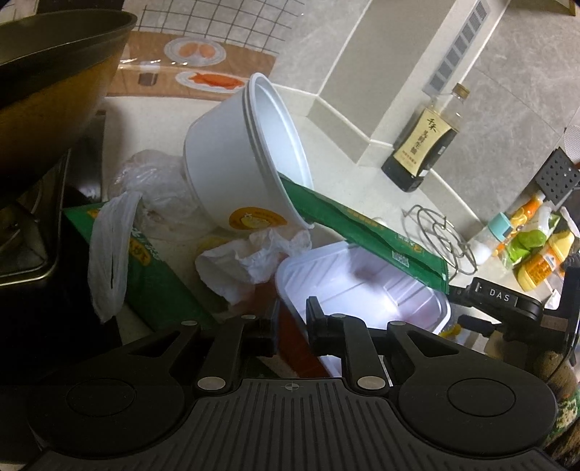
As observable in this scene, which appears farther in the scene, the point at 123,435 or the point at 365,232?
the point at 365,232

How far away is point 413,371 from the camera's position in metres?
0.063

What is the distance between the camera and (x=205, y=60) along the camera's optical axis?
39.3 cm

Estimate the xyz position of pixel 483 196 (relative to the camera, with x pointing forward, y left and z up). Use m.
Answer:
(0.494, -0.431, 0.095)

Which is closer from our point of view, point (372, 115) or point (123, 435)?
point (123, 435)

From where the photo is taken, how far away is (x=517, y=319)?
7.10 inches

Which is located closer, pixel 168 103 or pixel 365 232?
pixel 365 232

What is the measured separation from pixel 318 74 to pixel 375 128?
19.3cm

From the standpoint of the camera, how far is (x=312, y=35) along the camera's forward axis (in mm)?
443

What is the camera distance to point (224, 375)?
63 millimetres

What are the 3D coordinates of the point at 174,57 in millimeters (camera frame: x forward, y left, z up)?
(359, 199, 311)

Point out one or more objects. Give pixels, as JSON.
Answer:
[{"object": "white plastic tray", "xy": [363, 290]}]

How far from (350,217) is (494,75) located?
0.570 meters

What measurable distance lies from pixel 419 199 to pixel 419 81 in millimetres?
259

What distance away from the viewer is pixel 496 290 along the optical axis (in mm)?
201

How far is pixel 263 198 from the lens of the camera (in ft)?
0.648

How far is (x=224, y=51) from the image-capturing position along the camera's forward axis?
397mm

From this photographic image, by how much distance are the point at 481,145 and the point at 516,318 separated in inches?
18.10
